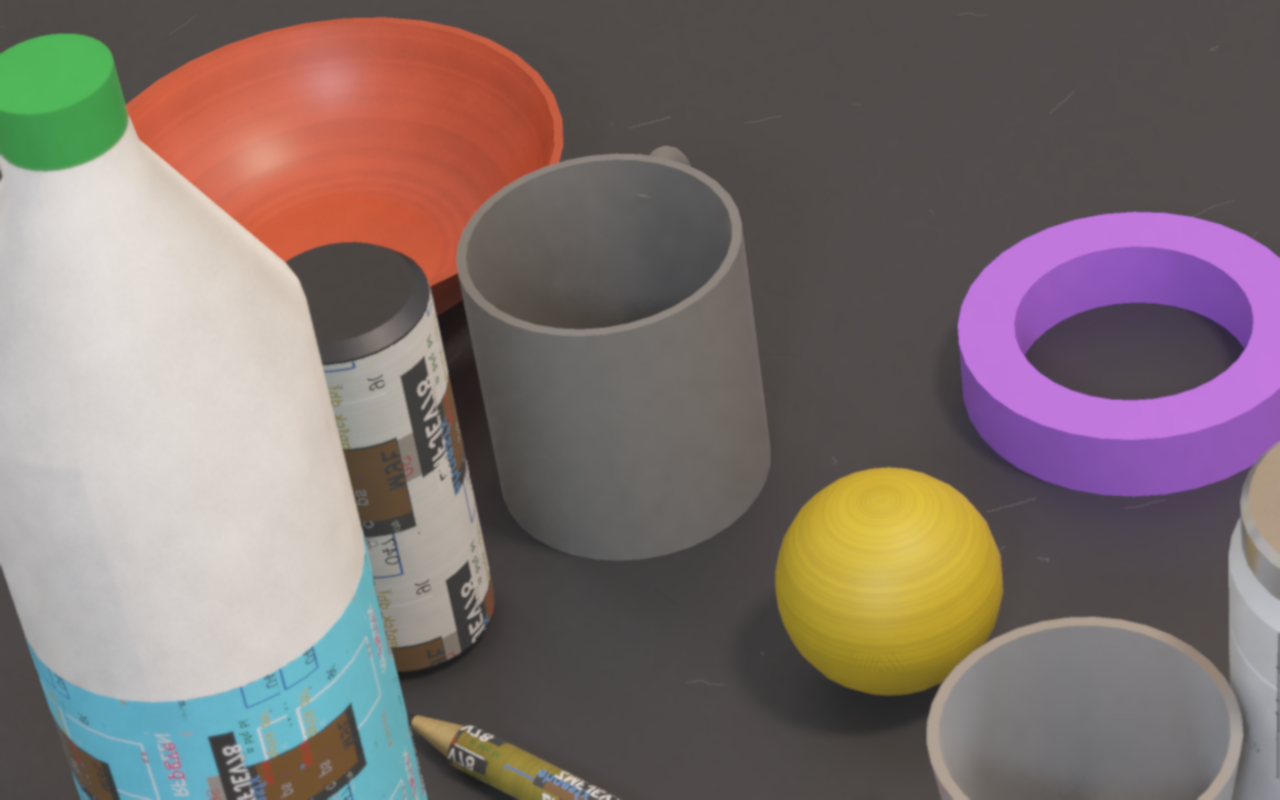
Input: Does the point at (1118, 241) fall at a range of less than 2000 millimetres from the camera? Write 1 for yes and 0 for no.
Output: 1
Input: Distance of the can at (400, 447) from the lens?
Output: 965 millimetres
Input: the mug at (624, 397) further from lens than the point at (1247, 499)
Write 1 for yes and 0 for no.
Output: 1
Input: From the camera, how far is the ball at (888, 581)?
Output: 951 millimetres
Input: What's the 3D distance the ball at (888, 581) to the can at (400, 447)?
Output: 145 millimetres
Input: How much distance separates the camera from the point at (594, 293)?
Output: 1090 millimetres
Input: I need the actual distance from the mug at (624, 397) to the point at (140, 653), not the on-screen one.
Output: 245 millimetres
